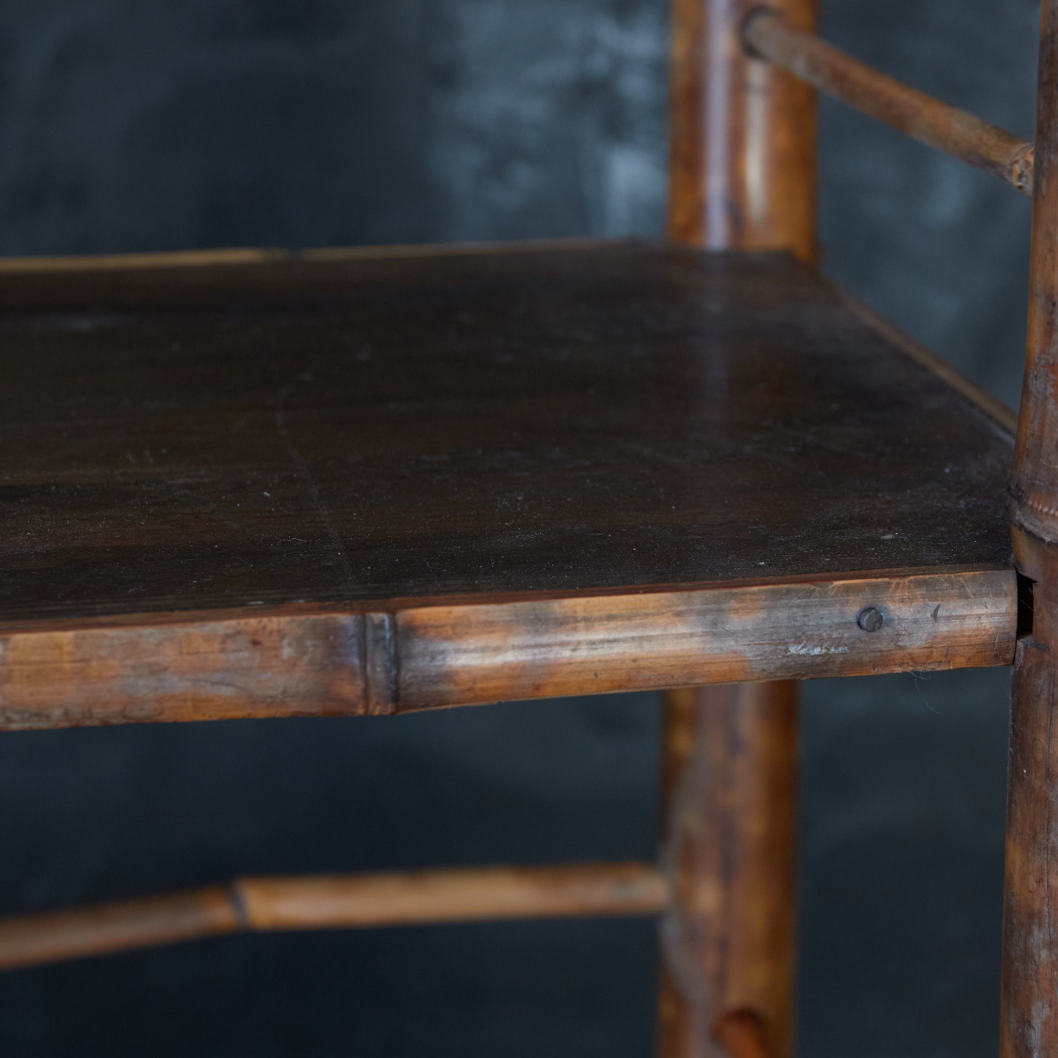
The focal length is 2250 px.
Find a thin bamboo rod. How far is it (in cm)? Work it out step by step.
Position in the image: (891, 99)
Endpoints: (745, 24), (1030, 171)
Size in pixels = √((1030 − 745)² + (171 − 24)²) = 321 px
Real size ≈ 8.5 cm
Distance from the camera = focal length × real size / size in pixels = 2250 × 8.5 / 321 = 59.6 cm
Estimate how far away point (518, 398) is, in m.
0.607
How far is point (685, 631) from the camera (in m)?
0.483
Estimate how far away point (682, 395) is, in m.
0.610
